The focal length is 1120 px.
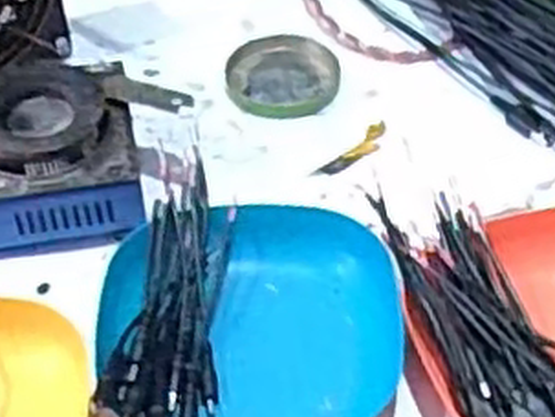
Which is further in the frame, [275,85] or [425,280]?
[275,85]

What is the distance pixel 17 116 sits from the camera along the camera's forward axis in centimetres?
58.3

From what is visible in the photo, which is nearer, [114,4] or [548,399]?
[548,399]

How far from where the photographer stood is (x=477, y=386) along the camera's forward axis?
0.489m

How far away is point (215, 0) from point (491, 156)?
223 millimetres

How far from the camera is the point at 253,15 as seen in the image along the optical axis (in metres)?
0.721

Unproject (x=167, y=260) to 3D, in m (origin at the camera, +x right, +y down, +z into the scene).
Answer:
(-0.053, 0.025, 0.545)

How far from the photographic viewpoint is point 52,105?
1.920ft

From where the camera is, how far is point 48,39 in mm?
678

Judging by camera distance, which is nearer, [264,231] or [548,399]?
[548,399]

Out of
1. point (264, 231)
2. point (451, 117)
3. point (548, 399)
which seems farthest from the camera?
point (451, 117)

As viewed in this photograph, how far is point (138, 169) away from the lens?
22.68 inches

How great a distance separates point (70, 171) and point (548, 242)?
0.242 meters

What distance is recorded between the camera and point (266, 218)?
1.853 ft

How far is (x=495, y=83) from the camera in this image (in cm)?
66.0

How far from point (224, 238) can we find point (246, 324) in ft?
0.154

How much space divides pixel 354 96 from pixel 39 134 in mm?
188

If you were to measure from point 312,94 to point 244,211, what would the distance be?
128 mm

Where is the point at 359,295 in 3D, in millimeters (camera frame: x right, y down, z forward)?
(40, 42, 545)

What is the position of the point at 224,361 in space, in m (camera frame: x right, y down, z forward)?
(-0.025, 0.072, 0.527)

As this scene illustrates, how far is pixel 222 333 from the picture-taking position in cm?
53.6

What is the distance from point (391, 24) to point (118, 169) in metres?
0.218

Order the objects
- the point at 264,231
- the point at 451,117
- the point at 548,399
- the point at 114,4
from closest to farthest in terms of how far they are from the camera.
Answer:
the point at 548,399 → the point at 264,231 → the point at 451,117 → the point at 114,4
